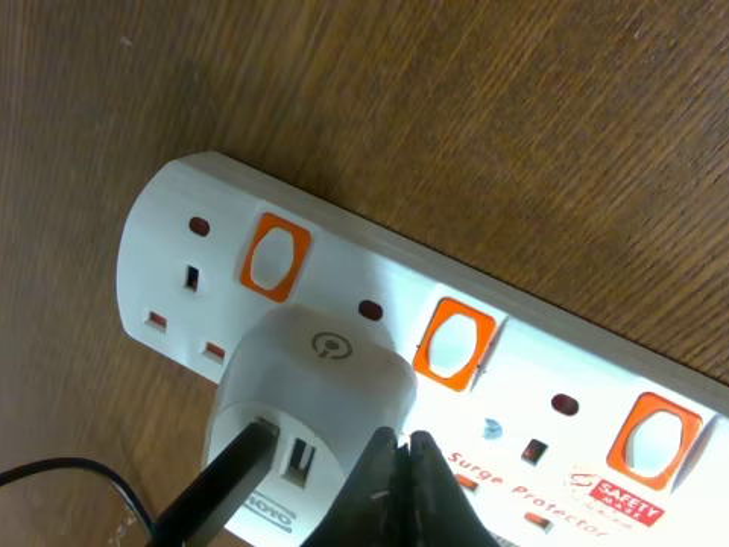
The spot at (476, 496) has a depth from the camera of 140 millimetres.
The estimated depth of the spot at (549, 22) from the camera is 112 millimetres.
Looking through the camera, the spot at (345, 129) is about 142 millimetres away.
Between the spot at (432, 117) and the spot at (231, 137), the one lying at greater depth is the spot at (231, 137).
